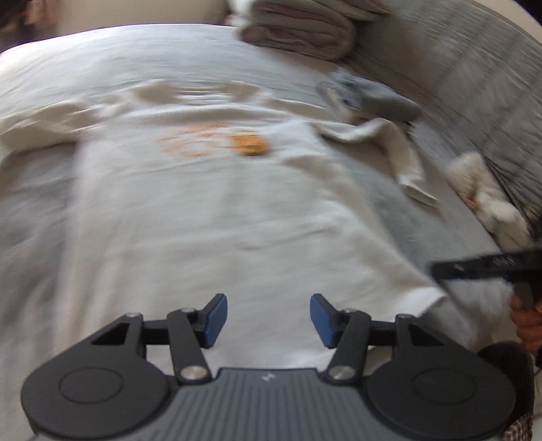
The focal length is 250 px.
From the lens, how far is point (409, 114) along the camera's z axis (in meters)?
0.457

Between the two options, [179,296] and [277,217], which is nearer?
[179,296]

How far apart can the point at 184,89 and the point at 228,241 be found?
343 millimetres

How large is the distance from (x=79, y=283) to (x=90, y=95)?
0.379 meters

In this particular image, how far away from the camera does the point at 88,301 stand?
15.0 centimetres

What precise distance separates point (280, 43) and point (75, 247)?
3.496ft

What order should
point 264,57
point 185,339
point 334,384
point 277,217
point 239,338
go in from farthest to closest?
1. point 264,57
2. point 277,217
3. point 239,338
4. point 185,339
5. point 334,384

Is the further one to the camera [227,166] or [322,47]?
[322,47]

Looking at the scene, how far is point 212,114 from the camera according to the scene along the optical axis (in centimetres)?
34.5

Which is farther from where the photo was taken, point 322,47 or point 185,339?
point 322,47

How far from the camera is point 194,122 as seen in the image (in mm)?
324

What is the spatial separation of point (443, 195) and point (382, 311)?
361 millimetres

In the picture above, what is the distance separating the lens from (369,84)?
1.458 feet

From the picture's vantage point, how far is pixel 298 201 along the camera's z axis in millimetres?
270

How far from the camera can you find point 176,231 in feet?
0.681

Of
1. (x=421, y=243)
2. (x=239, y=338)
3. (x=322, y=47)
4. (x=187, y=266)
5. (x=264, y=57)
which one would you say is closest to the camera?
(x=239, y=338)

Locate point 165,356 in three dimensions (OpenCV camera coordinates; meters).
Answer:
(-0.069, 0.078, 0.148)

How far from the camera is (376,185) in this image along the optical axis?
1.150 ft

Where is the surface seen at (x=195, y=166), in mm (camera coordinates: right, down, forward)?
(-79, -81, 263)

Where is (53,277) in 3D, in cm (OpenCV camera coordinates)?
(-17.3, 3.1, 14.9)

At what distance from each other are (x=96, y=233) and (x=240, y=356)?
157mm

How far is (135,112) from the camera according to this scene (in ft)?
1.012

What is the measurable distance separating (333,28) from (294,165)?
0.984 meters
